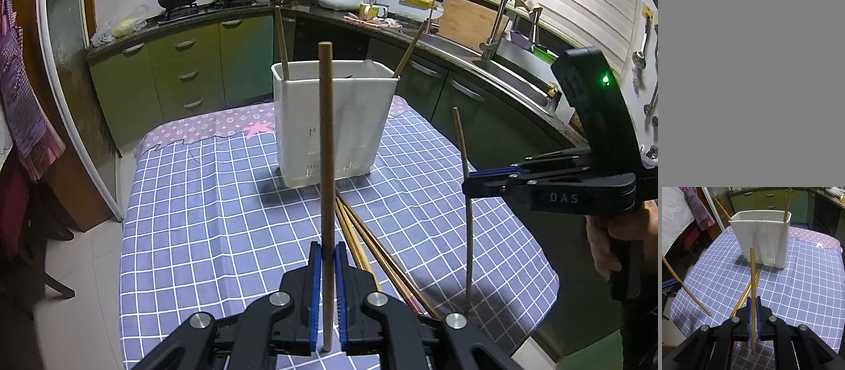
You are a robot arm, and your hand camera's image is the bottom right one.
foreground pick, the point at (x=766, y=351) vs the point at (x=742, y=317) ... The point at (x=742, y=317).
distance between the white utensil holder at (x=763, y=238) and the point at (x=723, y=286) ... 191 mm.
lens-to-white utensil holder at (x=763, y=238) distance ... 213 mm.
